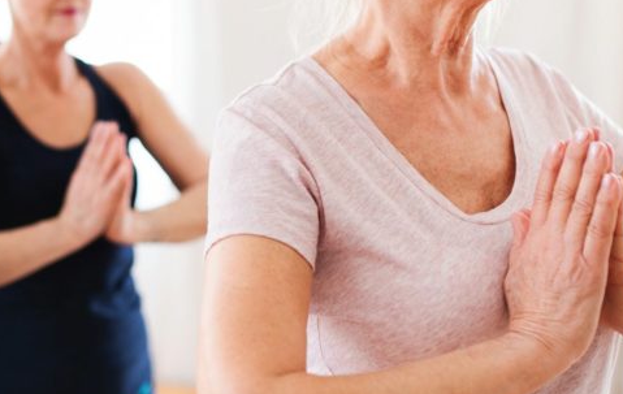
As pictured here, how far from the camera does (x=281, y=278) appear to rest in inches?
38.1

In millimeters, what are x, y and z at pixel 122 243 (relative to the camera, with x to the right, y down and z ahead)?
(-307, 76, 1790)

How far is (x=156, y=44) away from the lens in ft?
14.4

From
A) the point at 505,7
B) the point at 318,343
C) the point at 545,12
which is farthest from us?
the point at 545,12

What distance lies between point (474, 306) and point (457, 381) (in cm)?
13

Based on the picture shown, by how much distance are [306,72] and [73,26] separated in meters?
0.84

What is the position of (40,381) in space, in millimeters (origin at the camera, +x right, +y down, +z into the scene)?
(-426, 291, 1735)

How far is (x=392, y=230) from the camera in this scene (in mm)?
1052

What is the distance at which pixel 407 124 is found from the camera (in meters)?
1.14

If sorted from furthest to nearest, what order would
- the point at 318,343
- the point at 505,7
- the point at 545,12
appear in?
the point at 545,12 > the point at 505,7 > the point at 318,343

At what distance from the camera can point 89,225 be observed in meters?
1.71

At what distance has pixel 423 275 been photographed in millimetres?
1049

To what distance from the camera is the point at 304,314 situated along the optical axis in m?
0.97

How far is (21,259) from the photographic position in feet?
5.50

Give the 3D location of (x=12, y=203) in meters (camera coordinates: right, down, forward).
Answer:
(-0.48, 0.01, 1.75)

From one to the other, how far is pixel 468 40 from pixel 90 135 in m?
0.81

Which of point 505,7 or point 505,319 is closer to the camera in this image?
point 505,319

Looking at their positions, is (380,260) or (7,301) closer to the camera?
(380,260)

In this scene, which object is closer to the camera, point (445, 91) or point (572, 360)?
point (572, 360)

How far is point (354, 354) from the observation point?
3.53 ft

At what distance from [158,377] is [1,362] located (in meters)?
2.86

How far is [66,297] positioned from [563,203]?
0.99 m

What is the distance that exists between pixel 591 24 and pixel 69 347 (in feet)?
8.79
